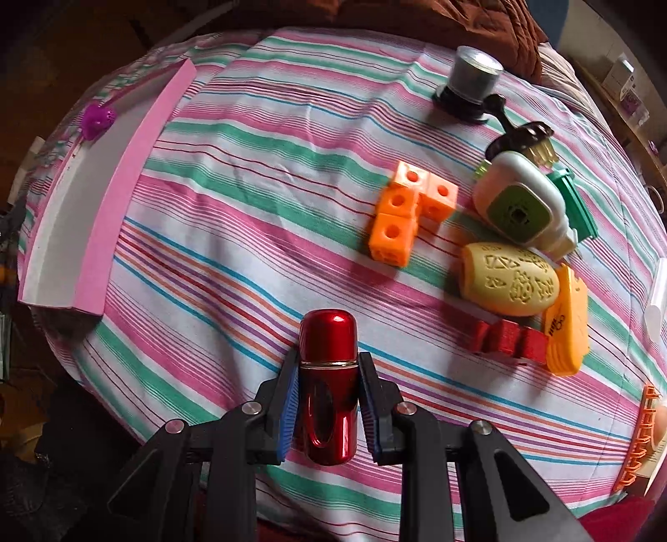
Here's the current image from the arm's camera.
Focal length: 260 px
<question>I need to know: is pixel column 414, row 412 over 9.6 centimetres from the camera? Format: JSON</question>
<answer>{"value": false}</answer>
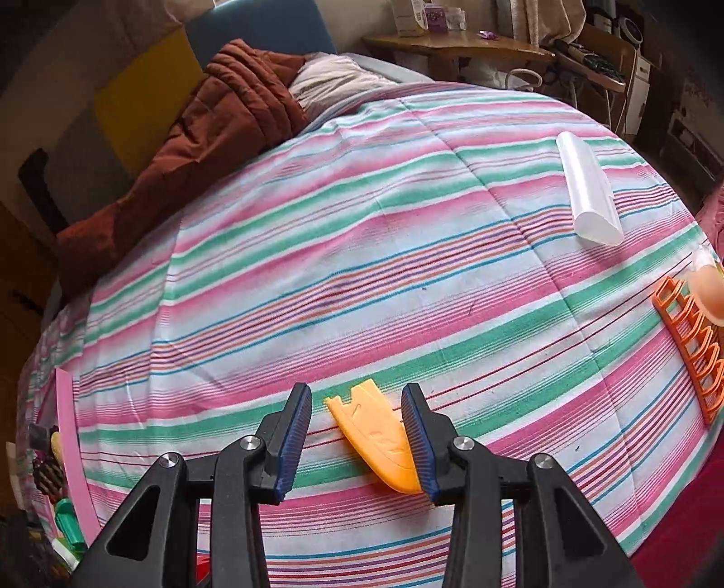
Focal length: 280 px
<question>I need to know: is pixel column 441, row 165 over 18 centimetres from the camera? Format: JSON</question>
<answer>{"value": true}</answer>
